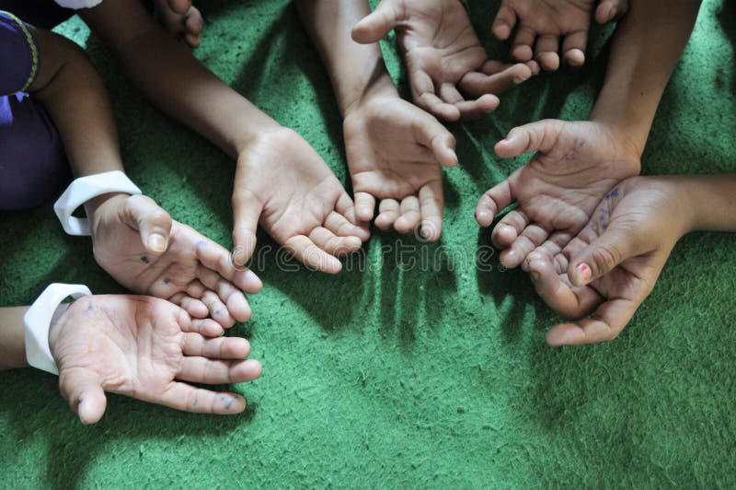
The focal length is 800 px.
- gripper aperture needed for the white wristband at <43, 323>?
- 1.7 cm.
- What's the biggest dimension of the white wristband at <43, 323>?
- 5.6 cm.
